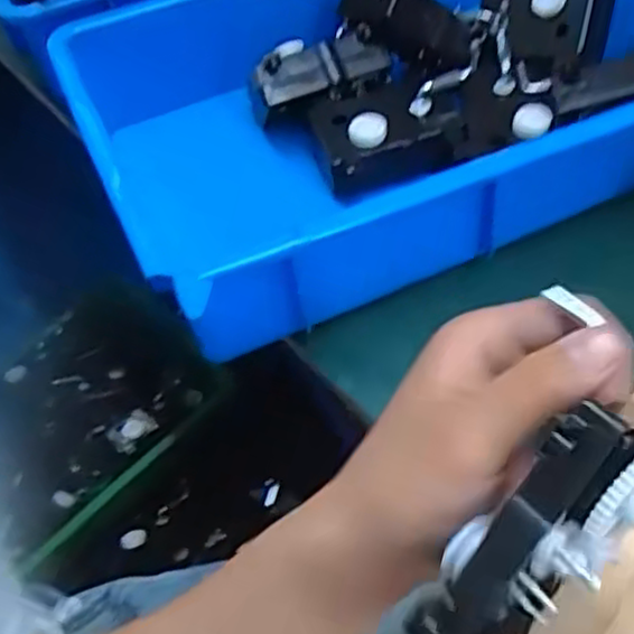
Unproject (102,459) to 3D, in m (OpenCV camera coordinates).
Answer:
(-0.284, 0.190, 1.081)

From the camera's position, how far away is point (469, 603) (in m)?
0.260

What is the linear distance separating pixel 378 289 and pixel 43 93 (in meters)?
0.390

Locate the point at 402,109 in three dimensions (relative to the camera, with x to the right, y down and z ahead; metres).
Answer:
(0.062, -0.149, 0.561)

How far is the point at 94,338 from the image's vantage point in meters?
1.164

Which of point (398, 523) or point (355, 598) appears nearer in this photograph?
point (398, 523)

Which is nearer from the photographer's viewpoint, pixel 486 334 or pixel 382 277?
pixel 486 334

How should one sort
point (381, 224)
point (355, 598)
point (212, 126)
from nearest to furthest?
point (355, 598) → point (381, 224) → point (212, 126)

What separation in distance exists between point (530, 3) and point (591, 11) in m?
0.046

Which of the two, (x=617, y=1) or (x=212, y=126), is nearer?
(x=617, y=1)

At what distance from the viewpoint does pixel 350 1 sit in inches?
22.82

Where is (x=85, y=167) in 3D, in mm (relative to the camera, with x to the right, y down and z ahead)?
(-363, -237, 1273)

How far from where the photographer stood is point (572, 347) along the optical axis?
0.836 ft

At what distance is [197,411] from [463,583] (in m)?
0.857

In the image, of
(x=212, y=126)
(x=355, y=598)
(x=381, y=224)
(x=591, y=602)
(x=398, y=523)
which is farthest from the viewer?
(x=212, y=126)

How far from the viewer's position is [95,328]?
117.5 cm

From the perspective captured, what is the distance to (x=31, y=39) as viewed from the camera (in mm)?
654

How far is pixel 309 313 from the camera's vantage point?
48.3 cm

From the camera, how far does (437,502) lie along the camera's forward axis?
26.2 centimetres

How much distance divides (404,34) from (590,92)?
14.0 centimetres

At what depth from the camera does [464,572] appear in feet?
0.853

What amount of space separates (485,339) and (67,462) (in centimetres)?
90.0

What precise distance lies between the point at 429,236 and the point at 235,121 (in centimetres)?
22.9
